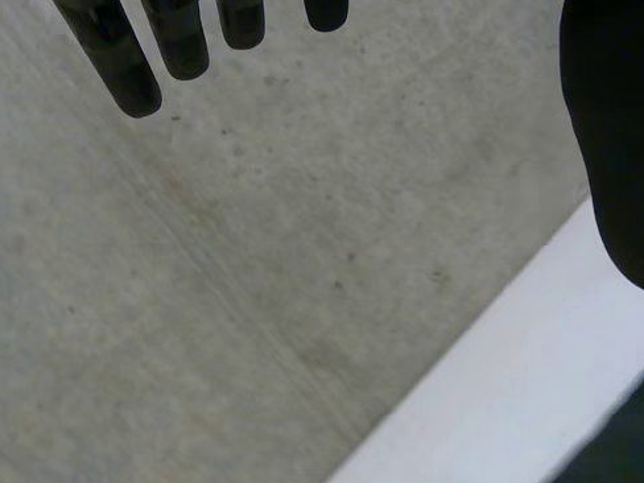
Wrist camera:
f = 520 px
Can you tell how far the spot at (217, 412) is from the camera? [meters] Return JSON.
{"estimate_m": 0.558}
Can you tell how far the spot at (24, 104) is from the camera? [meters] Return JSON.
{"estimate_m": 0.565}
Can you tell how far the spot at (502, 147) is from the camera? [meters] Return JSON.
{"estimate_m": 0.730}
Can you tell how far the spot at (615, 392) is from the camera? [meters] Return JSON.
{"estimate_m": 0.346}
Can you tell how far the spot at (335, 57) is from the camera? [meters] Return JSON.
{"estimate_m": 0.684}
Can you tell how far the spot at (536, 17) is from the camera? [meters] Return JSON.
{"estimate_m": 0.800}
